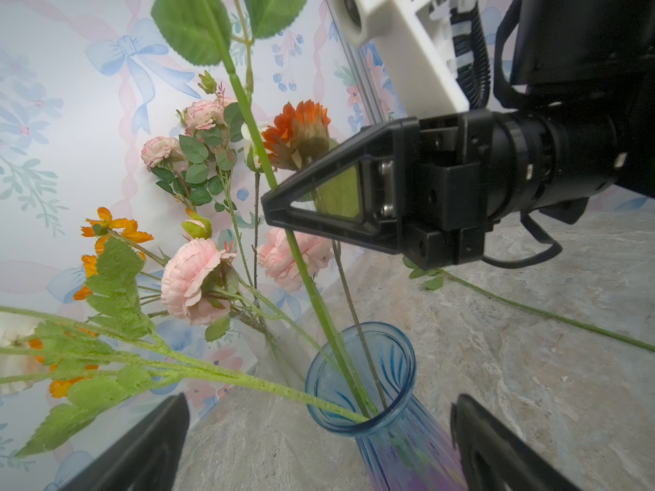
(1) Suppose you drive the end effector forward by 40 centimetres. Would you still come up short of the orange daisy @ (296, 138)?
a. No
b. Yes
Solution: a
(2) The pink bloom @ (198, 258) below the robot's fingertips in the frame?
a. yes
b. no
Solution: b
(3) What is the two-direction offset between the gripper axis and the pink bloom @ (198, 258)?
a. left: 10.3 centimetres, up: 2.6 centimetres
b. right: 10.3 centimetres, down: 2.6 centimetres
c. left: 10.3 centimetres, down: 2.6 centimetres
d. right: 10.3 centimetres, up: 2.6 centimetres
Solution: c
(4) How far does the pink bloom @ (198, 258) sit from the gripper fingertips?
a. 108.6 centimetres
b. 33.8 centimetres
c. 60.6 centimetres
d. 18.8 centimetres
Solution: d
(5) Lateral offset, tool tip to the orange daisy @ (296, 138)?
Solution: Left: 1.9 centimetres
